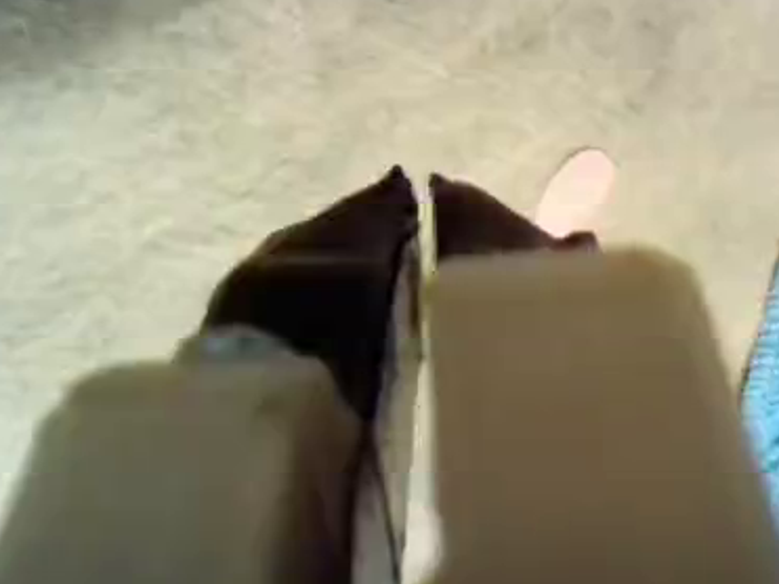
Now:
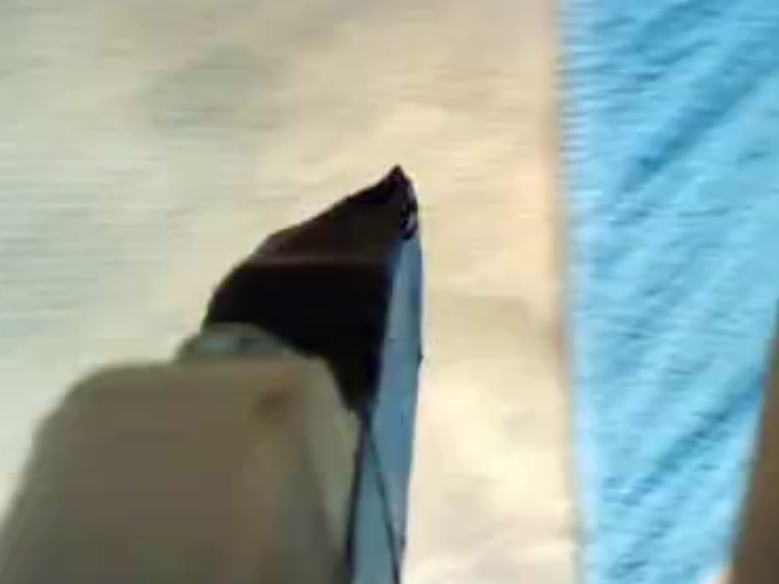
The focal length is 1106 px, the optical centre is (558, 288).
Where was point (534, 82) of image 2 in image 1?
[742, 352]
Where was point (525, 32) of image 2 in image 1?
[750, 313]
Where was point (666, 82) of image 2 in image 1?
out of view
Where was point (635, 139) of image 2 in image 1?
out of view
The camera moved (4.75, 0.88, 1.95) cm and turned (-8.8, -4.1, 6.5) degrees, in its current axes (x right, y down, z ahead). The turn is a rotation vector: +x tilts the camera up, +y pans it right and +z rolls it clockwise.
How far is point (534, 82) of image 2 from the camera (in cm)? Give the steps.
In image 1: (742, 352)
Lens distortion: small
Corrected for the turn = (742, 352) rotated by (8.8, 4.1, -6.5) degrees = (822, 155)
Shift in x = 822 − 534 = 288 px
Pixels from centre = 822 − 558 = 264 px
Depth = (focal length × move right − pixels from centre × move ahead) ÷ shift = (1106 × 4.75 − 264 × 1.95) ÷ 288 = (5253.5 − 514.8) ÷ 288 = 4738.7 ÷ 288 = 16.5 cm
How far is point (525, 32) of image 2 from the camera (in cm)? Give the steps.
In image 1: (750, 313)
Lens distortion: small
Corrected for the turn = (750, 313) rotated by (8.8, 4.1, -6.5) degrees = (827, 114)
Shift in x = 827 − 525 = 302 px
Pixels from centre = 827 − 558 = 269 px
Depth = (focal length × move right − pixels from centre × move ahead) ÷ shift = (1106 × 4.75 − 269 × 1.95) ÷ 302 = (5253.5 − 524.55) ÷ 302 = 4728.95 ÷ 302 = 15.7 cm
